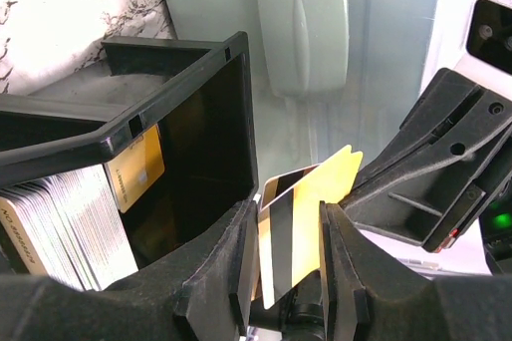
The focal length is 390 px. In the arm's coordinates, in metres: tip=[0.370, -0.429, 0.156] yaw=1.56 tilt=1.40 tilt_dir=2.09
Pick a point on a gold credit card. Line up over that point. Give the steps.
Gold credit card: pixel (292, 195)
Going straight down, the gripper lands at: (107, 194)
Gap right in the image ≈ 0.019 m
Gap up in the image ≈ -0.003 m
Image right, in the arm's axes = (cos(yaw), sin(yaw)) = (cos(1.56), sin(1.56)) = (0.011, 1.000)
Image up, in the arm's axes = (-sin(yaw), cos(yaw)) = (-1.000, 0.011)
Move = gap right × image right + gap up × image up = 0.019 × (0.011, 1.000) + (-0.003) × (-1.000, 0.011) = (0.003, 0.019) m
New position = tip + move = (0.370, -0.429) + (0.003, 0.019) = (0.373, -0.410) m
Distance to move = √(0.003² + 0.019²) = 0.019 m
Lined up already (within 0.02 m)? 0.019 < 0.02, so yes
